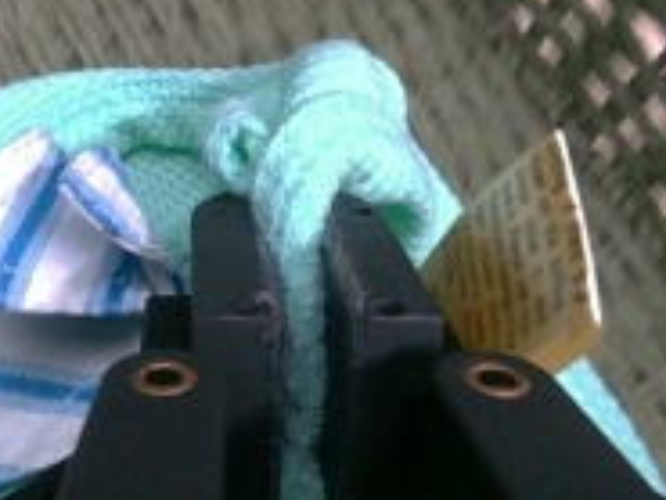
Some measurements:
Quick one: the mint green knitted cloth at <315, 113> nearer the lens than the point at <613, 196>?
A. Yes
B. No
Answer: A
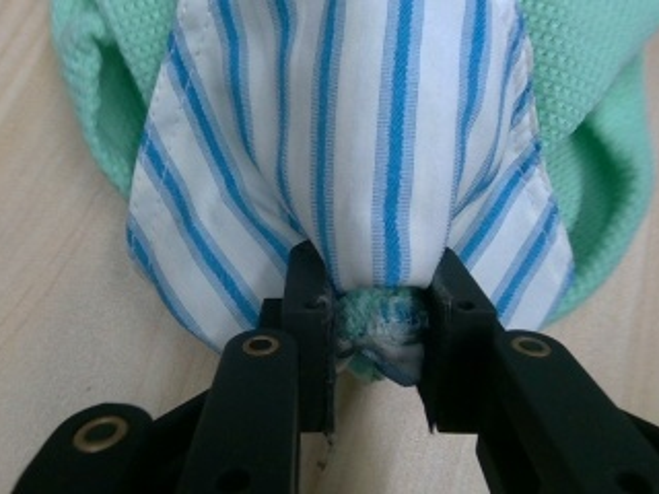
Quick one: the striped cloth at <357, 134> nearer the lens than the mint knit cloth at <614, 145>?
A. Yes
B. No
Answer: A
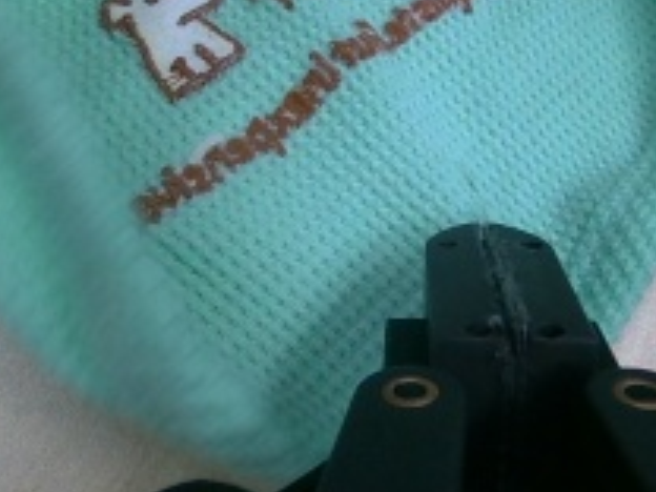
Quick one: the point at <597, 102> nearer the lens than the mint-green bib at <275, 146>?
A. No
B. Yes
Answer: A
